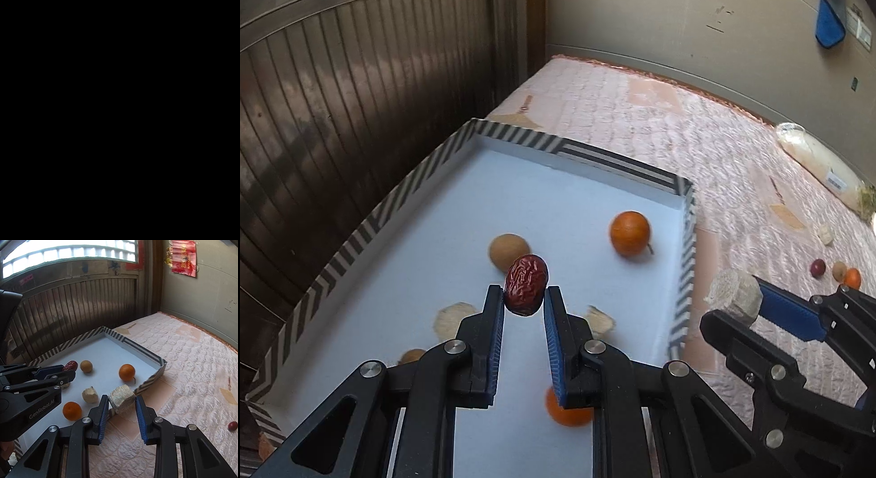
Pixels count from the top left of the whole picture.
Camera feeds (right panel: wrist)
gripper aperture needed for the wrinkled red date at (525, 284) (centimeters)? Probably around 2cm.
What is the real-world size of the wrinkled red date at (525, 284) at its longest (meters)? around 0.03m
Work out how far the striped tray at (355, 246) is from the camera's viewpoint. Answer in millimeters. Estimated at 176mm.
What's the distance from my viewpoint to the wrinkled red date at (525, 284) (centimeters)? Somewhere near 12cm.
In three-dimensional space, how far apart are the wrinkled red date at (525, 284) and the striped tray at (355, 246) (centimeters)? About 14cm apart.
